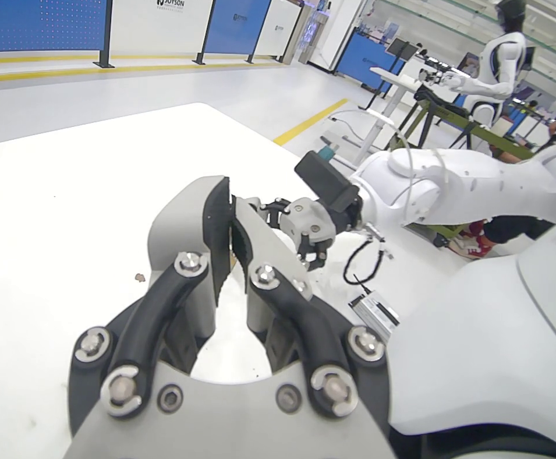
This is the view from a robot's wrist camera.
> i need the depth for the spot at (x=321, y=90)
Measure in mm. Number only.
4541
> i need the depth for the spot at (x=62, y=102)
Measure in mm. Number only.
1489
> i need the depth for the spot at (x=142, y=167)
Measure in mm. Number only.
484
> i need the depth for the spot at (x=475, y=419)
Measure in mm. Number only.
244
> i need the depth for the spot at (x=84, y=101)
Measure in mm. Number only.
1595
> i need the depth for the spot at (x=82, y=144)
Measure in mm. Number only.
455
